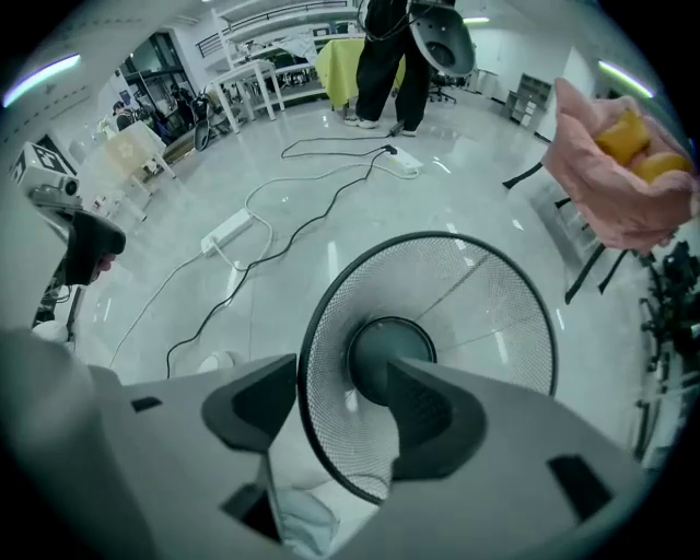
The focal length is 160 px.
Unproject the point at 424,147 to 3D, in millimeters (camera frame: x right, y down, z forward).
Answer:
(485, -756, 737)

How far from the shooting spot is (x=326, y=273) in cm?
43.8

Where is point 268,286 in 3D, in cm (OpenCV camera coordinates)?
(-20.0, 2.0, 44.2)

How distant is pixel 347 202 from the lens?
0.554 m

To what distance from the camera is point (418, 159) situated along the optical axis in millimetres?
667

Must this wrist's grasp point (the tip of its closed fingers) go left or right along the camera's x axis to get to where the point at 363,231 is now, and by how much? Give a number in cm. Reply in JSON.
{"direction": "right", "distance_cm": 7.8}

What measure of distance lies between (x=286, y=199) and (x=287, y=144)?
67.7 cm

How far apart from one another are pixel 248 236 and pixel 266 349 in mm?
393

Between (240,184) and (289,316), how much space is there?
0.804m

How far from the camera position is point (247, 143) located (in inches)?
43.29

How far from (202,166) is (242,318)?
1651mm

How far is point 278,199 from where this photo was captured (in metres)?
0.612

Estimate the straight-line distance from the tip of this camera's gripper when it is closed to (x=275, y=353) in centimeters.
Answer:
31.8

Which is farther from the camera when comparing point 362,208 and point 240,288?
point 362,208

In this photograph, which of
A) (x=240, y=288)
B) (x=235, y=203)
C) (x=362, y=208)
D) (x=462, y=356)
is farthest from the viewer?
(x=235, y=203)

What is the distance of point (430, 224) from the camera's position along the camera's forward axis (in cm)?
47.5

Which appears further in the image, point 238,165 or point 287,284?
point 238,165

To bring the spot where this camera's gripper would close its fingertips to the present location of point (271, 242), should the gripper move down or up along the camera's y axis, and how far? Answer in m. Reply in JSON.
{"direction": "up", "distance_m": 0.174}

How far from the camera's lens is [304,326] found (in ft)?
1.258

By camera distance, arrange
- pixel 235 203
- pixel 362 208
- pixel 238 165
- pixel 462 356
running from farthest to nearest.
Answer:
pixel 238 165
pixel 235 203
pixel 362 208
pixel 462 356

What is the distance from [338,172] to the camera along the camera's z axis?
0.653 meters

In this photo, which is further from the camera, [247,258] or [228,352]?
[247,258]

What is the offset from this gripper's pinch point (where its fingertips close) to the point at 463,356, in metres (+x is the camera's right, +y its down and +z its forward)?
(0.288, 0.123, 0.200)

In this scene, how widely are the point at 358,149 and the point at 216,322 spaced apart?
100.0cm

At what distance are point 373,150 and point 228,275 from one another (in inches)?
34.98

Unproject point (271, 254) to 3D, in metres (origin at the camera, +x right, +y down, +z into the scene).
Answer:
(-0.212, -0.077, 0.489)

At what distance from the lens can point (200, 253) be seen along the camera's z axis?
531 millimetres
